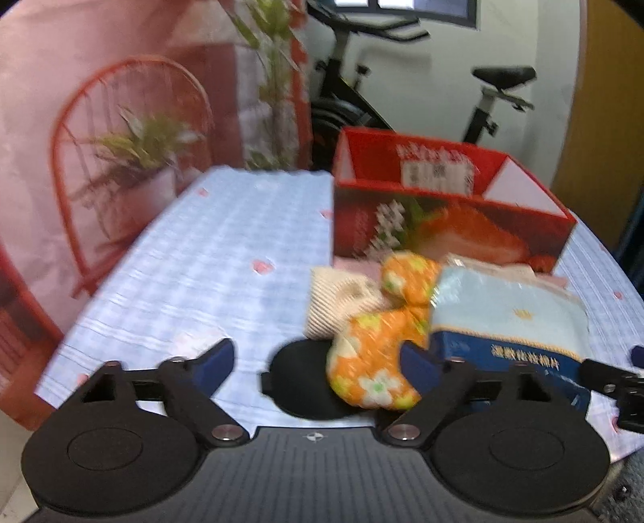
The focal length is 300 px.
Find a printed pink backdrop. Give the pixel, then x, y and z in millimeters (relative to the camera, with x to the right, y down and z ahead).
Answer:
[100, 120], at (-392, -270, 381)

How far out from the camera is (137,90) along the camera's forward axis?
426mm

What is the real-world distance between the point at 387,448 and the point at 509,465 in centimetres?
2.7

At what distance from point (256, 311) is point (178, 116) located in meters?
0.515

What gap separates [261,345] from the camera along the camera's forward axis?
0.961 ft

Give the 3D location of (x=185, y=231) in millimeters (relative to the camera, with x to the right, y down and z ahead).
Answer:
(-208, -61, 432)

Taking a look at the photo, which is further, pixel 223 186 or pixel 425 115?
pixel 425 115

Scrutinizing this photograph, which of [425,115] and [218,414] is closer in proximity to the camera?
[218,414]

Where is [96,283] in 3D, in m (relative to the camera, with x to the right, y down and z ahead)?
(-0.445, 0.024, 0.482)

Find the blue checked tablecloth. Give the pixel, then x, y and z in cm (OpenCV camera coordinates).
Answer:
(209,257), at (-14.7, -1.8, 38.5)

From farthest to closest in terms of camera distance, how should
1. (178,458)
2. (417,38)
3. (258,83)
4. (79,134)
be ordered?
(417,38) > (258,83) > (79,134) > (178,458)

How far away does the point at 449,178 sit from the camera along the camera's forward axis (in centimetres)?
47.2

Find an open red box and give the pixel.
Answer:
(442, 217)

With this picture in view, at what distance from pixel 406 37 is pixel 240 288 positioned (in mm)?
1411

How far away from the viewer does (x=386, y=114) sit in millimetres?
1348

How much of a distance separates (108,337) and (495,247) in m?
0.481

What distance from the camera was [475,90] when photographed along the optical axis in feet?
3.681

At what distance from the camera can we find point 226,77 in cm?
63.0

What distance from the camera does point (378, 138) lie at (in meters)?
0.447

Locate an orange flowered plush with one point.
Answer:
[378,353]

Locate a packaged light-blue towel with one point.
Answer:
[507,322]

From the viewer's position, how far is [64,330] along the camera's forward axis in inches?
16.14
